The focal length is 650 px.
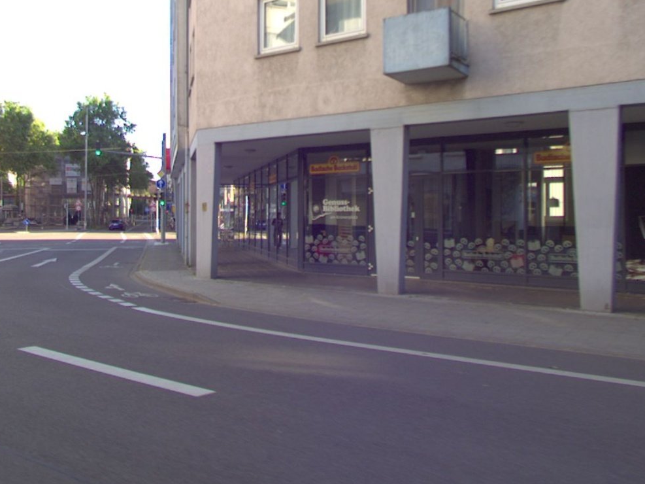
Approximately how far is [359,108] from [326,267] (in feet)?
17.6

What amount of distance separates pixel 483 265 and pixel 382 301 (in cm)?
651

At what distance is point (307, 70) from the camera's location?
1450 cm

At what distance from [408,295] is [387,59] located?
179 inches

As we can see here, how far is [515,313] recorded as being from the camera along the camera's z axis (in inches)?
449

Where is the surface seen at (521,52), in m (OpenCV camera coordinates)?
(3.55, -3.34, 12.21)

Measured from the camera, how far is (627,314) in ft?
36.8

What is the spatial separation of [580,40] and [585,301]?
14.8ft

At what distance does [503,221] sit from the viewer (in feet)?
63.0

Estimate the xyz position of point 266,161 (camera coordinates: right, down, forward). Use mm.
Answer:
(-1922, -2679, 22120)

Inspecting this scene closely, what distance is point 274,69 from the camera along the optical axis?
1498 centimetres

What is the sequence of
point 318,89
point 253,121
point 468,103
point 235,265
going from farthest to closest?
point 235,265, point 253,121, point 318,89, point 468,103

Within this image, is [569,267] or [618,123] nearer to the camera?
[618,123]

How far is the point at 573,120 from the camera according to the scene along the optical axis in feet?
45.8

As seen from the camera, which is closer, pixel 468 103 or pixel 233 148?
pixel 468 103

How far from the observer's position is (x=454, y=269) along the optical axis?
16.2 m

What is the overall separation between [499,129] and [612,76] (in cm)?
384

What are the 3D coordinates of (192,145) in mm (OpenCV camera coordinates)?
(-3699, -2654, 18071)

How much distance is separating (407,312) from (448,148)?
8.02m

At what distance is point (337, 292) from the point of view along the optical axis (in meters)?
14.0

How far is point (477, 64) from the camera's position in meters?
12.6

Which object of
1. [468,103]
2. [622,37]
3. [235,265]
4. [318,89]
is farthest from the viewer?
[235,265]

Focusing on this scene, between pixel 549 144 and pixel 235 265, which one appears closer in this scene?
pixel 549 144
